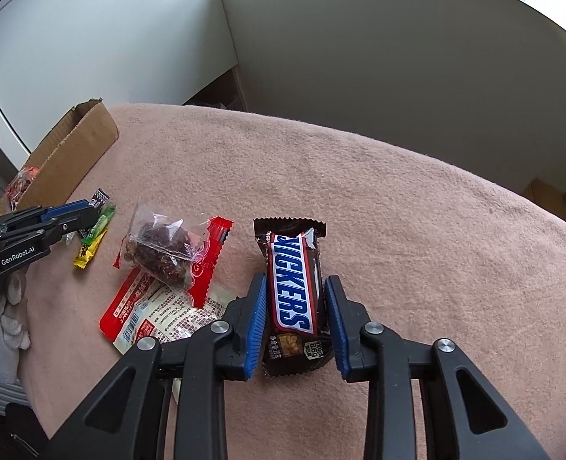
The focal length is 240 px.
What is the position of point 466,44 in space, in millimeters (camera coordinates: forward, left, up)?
(282, -379, 385)

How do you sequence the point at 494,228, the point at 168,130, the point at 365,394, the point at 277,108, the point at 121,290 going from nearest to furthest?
1. the point at 365,394
2. the point at 494,228
3. the point at 121,290
4. the point at 168,130
5. the point at 277,108

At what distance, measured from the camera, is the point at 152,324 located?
120mm

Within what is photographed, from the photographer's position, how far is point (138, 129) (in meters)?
0.262

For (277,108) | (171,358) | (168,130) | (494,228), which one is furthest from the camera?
(277,108)

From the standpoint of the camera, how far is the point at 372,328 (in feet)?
0.248

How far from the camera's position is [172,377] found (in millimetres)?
66

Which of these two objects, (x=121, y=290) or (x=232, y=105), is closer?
(x=121, y=290)

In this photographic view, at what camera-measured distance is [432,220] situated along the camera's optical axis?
13.7 cm

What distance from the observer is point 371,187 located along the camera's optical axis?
0.157m

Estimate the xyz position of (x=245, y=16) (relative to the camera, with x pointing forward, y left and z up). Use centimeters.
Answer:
(47.5, 11.4, 58.7)

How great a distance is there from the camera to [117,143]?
0.855ft

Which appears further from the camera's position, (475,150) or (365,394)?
(475,150)

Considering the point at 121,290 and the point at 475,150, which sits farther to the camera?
the point at 475,150

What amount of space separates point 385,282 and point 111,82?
1.922 ft

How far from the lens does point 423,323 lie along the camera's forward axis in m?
0.108

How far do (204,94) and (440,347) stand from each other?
86.4 cm

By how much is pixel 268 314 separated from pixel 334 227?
0.068 m

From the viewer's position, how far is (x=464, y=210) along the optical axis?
0.135 meters

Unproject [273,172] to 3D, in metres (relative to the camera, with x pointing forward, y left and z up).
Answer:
(0.178, 0.007, 0.043)

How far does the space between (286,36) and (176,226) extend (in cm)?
62.3

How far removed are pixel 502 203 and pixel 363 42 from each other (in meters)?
0.505

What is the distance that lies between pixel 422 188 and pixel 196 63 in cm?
64.9
